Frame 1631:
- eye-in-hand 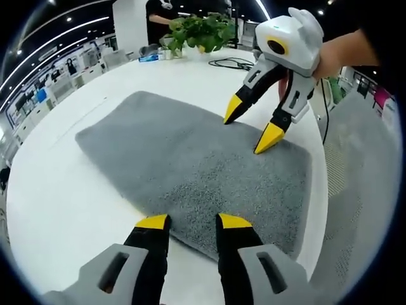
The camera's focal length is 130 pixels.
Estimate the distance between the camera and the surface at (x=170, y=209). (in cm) About 11 cm.
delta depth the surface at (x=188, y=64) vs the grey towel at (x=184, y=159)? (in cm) About 38 cm.
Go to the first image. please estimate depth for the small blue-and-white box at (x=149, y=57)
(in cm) About 66 cm.
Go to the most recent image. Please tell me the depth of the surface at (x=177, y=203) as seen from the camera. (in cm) About 12 cm.
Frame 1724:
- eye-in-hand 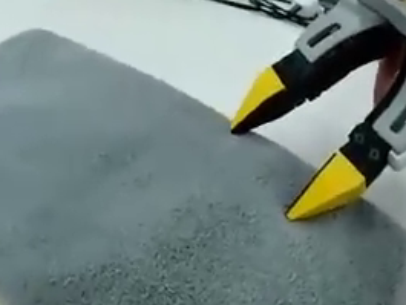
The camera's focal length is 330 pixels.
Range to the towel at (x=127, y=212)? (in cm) About 15 cm.
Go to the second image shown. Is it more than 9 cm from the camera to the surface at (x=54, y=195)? Yes.
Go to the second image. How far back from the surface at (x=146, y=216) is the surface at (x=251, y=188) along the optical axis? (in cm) About 3 cm.
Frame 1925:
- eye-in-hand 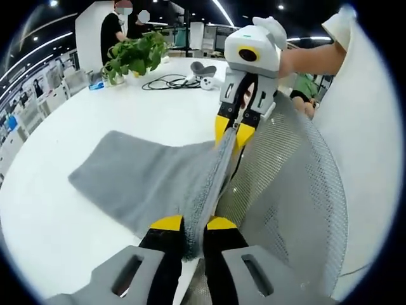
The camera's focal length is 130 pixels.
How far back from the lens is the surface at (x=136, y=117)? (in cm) About 39 cm.
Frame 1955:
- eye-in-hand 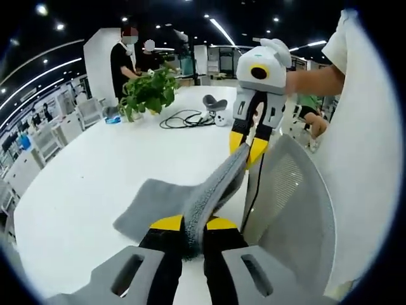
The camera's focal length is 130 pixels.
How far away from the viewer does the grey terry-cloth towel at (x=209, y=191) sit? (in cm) About 11 cm.
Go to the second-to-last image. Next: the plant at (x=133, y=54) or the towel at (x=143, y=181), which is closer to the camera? The towel.
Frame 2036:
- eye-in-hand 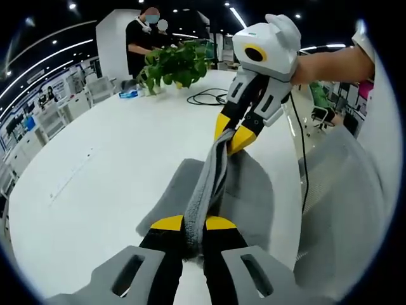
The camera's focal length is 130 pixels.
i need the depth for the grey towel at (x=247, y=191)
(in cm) About 25 cm.
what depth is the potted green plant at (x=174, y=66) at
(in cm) About 52 cm.
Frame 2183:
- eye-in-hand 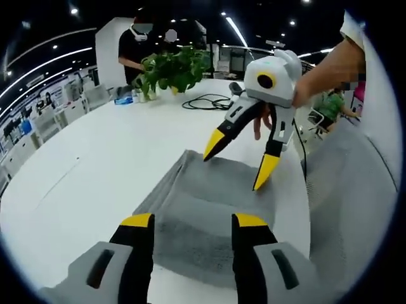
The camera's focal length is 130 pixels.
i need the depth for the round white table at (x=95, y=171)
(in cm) About 25 cm.
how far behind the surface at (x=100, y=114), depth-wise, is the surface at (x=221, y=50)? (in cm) About 434 cm.
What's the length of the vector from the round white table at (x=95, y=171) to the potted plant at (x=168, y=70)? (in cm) About 52 cm.
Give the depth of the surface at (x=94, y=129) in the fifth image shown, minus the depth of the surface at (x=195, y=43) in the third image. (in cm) -402 cm.
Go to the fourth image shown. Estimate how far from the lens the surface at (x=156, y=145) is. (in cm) About 55 cm.
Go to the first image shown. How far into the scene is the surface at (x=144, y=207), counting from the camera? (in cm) About 12 cm.
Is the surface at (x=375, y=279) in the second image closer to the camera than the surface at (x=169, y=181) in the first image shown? No.
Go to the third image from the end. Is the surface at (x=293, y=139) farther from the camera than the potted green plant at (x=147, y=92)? No.
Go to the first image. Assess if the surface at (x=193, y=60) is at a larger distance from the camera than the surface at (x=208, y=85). Yes.
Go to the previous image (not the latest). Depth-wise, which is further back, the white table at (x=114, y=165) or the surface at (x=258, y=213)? The white table at (x=114, y=165).
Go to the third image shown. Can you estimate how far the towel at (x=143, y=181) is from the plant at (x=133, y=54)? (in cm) About 64 cm.
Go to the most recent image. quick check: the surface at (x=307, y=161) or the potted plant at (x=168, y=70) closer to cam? The surface at (x=307, y=161).
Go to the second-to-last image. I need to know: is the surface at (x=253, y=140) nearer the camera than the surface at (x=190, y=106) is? Yes.
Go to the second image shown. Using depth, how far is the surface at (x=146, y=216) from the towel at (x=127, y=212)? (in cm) About 1 cm.
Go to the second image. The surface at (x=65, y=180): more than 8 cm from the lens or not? Yes.
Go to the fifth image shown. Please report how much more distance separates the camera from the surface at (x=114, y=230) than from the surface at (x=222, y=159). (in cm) About 4 cm.
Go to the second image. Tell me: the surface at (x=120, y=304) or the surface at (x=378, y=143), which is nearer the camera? The surface at (x=120, y=304).
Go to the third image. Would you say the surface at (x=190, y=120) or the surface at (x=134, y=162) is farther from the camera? The surface at (x=190, y=120).
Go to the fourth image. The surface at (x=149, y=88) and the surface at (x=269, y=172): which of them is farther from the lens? The surface at (x=149, y=88).
